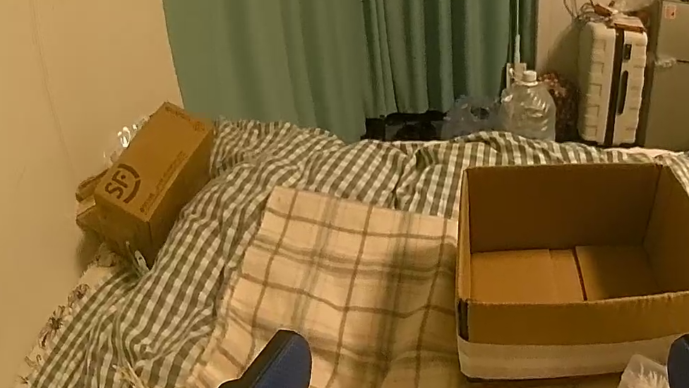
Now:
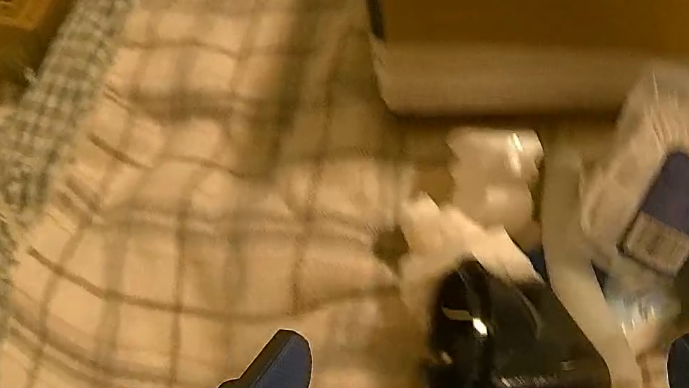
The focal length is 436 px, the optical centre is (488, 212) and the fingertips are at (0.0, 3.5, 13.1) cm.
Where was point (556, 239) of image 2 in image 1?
out of view
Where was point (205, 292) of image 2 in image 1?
out of view
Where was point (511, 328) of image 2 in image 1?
out of view
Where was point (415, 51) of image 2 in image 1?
[486, 346]
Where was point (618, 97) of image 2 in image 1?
[620, 367]
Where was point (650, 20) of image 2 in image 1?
[639, 322]
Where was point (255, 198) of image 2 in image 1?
out of view
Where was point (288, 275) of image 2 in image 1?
out of view
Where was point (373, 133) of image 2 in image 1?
out of view
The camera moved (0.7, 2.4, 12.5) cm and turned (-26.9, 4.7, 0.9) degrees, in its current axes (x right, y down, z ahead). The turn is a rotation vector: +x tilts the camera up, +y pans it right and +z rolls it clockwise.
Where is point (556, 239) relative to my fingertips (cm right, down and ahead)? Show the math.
Same point in image 1: out of view, so can't triangulate
Estimated depth ≈ 20.8 cm
Right of the camera = (x - centre x) × depth / focal length = (556 - 488) × 20.8 / 436 = 3.2 cm
Down from the camera = (y - centre y) × depth / focal length = (239 - 212) × 20.8 / 436 = 1.3 cm
Offset = (right, down, depth) - fingertips = (3.2, 1.3, 20.8) - (0.0, 3.5, 13.1) = (3.2, -2.2, 7.7) cm
If I closed now, would that point be between the fingertips? no
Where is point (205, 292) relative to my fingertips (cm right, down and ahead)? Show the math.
Same point in image 1: out of view, so can't triangulate
Estimated depth ≈ 20.6 cm
Right of the camera ≈ -16.1 cm
Down from the camera ≈ 4.6 cm
Offset = (right, down, depth) - fingertips = (-16.1, 4.6, 20.6) - (0.0, 3.5, 13.1) = (-16.1, 1.1, 7.5) cm
If I closed now, would that point be between the fingertips? no
